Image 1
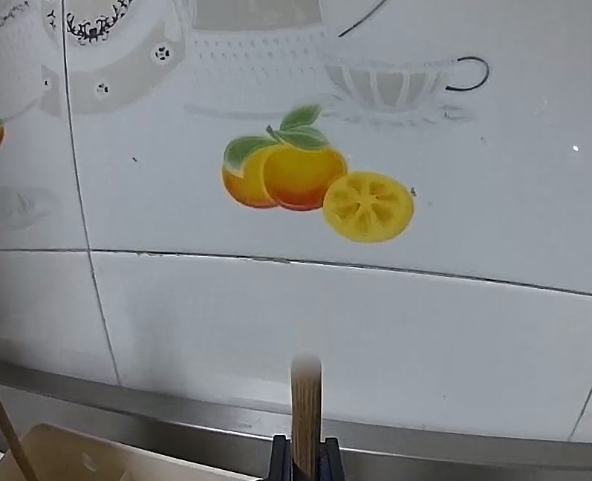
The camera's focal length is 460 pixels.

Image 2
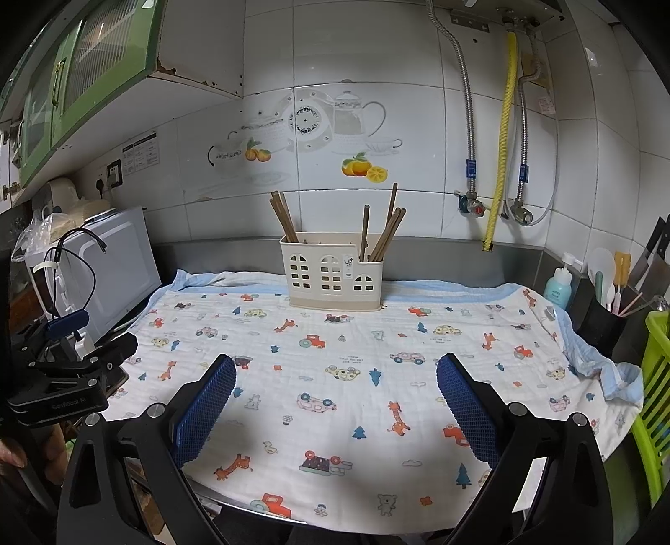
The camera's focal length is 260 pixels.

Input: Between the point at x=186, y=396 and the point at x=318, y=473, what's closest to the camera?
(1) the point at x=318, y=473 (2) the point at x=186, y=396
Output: (2)
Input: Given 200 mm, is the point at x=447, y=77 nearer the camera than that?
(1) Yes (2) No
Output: (2)
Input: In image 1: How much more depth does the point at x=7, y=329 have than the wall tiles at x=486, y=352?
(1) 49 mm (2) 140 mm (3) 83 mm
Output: (3)
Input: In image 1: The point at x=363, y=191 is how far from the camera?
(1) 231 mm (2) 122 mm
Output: (1)
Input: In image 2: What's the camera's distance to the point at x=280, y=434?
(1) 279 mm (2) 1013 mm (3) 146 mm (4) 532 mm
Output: (1)
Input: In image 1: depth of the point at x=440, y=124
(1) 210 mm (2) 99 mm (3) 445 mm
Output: (1)
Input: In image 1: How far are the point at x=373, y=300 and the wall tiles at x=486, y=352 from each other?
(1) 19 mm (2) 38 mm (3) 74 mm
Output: (3)
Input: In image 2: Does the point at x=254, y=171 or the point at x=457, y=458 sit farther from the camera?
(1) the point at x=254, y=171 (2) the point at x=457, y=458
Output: (1)
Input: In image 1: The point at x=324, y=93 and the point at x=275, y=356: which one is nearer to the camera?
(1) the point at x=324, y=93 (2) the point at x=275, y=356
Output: (1)
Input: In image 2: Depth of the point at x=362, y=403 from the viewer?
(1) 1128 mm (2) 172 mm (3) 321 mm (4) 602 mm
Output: (3)
